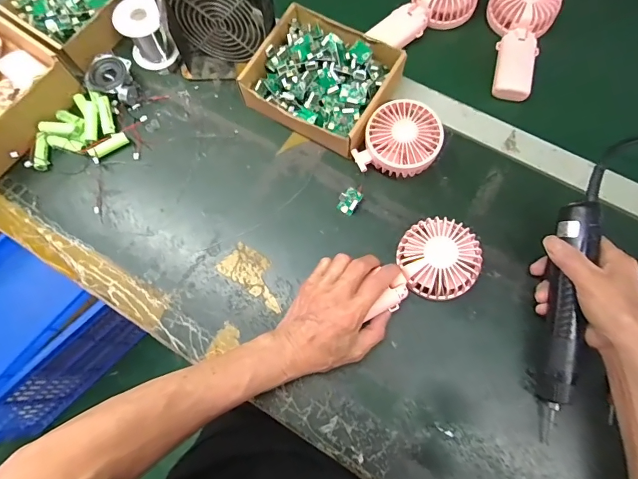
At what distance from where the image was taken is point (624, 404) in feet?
1.222

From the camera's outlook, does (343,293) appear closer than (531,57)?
Yes

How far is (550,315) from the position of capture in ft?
1.366

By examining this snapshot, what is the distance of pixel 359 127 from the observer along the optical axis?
468 mm

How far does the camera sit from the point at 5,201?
1.644ft

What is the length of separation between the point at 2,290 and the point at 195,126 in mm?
727

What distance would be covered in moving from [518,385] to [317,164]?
0.333 metres

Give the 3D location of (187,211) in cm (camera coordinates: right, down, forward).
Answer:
(-16.1, -3.5, 49.5)

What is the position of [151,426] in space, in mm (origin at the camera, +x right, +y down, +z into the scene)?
(-131, 145, 314)

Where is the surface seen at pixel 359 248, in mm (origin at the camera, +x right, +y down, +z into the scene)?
(48, 11, 475)

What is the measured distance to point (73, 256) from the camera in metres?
0.478

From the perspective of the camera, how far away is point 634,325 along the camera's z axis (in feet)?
1.180

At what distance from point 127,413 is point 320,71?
41.3cm

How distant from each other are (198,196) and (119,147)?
126mm

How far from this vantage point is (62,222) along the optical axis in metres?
0.495

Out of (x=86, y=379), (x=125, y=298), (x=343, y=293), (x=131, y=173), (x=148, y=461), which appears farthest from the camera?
(x=86, y=379)

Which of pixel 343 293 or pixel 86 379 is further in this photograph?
pixel 86 379

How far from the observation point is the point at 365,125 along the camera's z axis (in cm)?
47.0

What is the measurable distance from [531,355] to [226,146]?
42.6 cm

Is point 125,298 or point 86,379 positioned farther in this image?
point 86,379

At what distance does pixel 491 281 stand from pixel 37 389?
99.6cm

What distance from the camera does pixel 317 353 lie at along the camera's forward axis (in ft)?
1.306

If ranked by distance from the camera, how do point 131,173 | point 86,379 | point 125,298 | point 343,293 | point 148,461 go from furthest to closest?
1. point 86,379
2. point 131,173
3. point 125,298
4. point 343,293
5. point 148,461
